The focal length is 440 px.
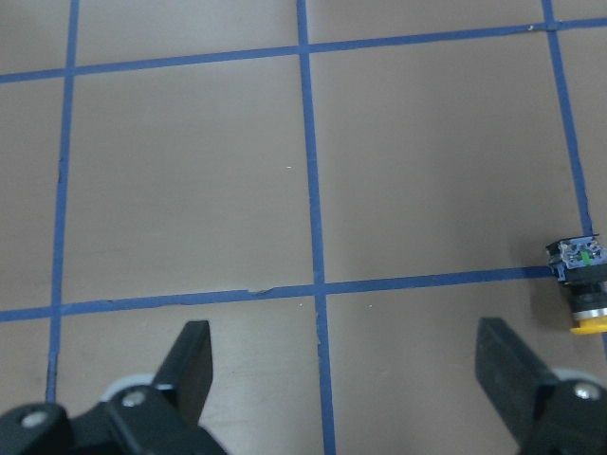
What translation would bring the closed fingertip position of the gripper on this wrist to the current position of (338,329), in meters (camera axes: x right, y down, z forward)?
(0.012, 0.051, 0.225)

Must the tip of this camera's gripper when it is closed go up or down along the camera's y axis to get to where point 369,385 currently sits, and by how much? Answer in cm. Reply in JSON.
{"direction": "down", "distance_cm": 9.6}

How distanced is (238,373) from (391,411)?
0.434 ft

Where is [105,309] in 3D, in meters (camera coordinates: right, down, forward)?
(-0.184, 0.075, 0.397)

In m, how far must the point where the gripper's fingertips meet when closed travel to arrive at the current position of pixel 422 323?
0.24

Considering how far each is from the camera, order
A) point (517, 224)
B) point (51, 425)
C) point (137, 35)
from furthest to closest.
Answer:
1. point (137, 35)
2. point (517, 224)
3. point (51, 425)

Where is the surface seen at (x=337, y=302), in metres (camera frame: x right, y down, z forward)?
(0.023, 0.067, 0.388)

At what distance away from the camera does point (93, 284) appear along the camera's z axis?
0.40 metres

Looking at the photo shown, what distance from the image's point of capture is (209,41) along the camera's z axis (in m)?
0.45

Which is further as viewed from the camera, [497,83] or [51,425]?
[497,83]

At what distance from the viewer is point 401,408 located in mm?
369

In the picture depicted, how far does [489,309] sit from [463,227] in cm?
7.5

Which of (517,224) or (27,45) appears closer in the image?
(517,224)

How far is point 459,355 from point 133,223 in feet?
1.03

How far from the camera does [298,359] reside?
0.38 m

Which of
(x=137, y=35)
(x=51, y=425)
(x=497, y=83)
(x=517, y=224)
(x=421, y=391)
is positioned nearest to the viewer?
(x=51, y=425)

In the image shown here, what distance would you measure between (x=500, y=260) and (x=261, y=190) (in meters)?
0.22

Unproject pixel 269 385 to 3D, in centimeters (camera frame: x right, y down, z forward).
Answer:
(-3.5, 13.6, 37.7)

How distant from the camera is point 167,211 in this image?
1.353 feet

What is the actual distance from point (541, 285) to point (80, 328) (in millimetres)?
408

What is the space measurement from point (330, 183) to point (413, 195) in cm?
7.7

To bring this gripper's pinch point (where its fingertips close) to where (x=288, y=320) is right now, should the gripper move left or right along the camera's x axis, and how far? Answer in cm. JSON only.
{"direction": "left", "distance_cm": 3.1}

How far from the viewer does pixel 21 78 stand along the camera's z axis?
1.469 feet

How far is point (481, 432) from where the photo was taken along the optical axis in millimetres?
362

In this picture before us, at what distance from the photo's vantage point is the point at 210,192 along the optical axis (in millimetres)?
414

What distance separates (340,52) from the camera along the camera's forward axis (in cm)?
43.6

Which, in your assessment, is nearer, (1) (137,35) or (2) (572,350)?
(2) (572,350)
